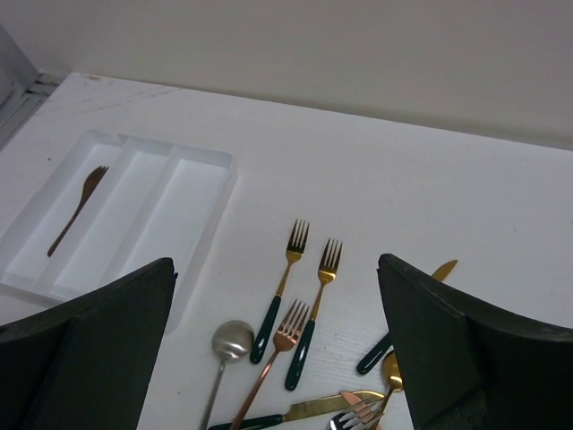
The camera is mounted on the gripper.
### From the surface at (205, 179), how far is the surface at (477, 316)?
Looks like 0.51 m.

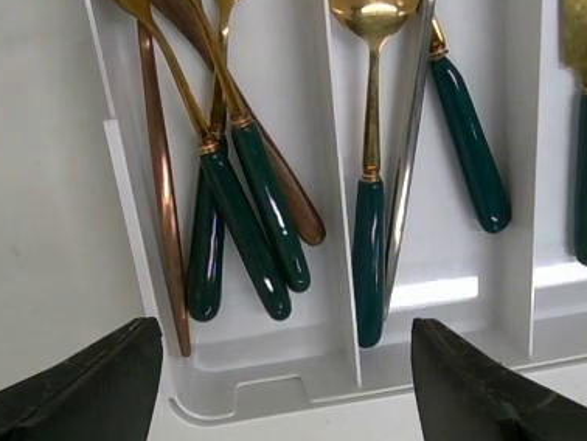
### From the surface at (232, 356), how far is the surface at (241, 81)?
Looks like 0.13 m.

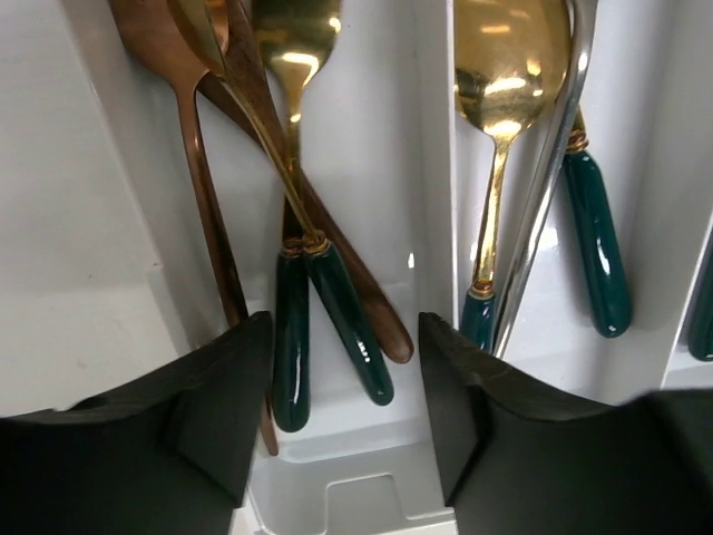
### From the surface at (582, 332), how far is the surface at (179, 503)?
Looks like 0.17 m.

